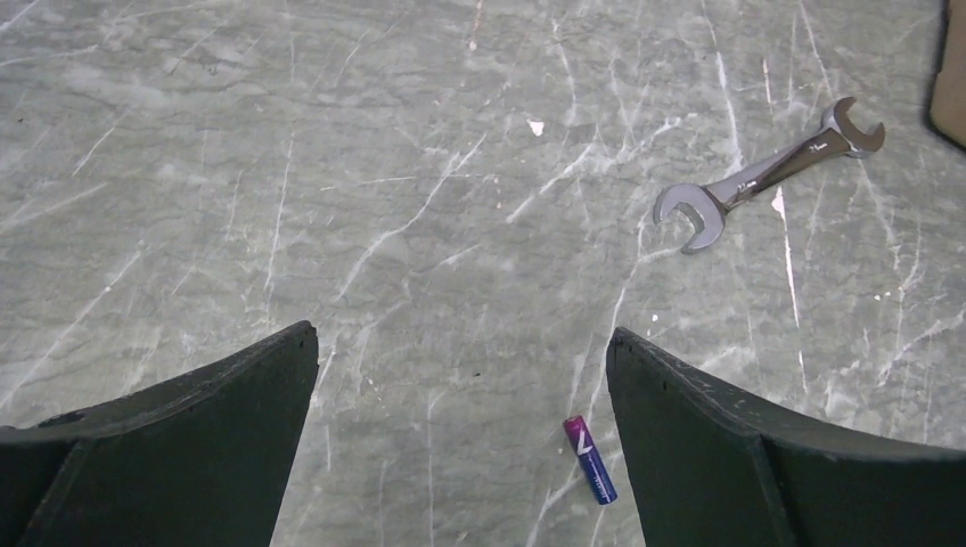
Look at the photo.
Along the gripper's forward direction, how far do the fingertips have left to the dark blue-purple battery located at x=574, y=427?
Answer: 17 millimeters
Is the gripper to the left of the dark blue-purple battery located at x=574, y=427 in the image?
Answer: yes
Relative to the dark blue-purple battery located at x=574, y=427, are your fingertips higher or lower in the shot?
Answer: higher
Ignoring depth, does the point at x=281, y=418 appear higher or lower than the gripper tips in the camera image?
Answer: lower
